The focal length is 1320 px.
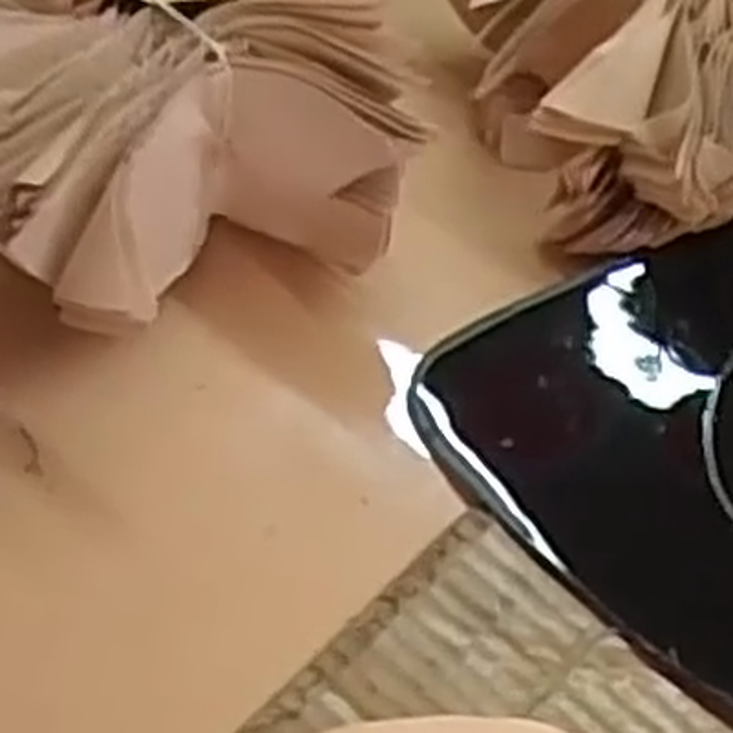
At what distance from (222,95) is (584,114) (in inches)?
4.68

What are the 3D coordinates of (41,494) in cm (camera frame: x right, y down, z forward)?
(-10.2, 4.0, 41.1)

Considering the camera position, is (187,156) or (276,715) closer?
(276,715)

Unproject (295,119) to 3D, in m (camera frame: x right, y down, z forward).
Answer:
(-0.023, -0.079, 0.429)

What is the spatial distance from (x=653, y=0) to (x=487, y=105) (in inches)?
3.05

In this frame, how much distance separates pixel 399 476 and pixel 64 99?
155 mm

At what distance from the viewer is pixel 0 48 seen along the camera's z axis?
382mm

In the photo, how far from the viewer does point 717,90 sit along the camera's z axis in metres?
0.429

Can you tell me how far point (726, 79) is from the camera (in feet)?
1.410

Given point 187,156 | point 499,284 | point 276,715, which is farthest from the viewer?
point 499,284

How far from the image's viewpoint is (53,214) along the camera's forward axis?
14.75 inches

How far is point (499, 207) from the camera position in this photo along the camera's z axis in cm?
49.1

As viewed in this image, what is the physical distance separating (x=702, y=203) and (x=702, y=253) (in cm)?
10.0

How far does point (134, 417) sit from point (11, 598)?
0.072 meters

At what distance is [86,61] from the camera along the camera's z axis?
1.295 feet

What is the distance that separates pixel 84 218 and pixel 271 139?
7.8cm

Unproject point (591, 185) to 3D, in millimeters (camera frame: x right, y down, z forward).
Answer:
(77, -62, 460)

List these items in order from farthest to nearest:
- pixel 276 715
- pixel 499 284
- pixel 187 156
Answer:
1. pixel 499 284
2. pixel 187 156
3. pixel 276 715

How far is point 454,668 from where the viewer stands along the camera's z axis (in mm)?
388

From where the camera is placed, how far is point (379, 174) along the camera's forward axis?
1.445ft

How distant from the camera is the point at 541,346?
0.456 meters

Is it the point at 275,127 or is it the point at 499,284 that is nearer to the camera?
the point at 275,127
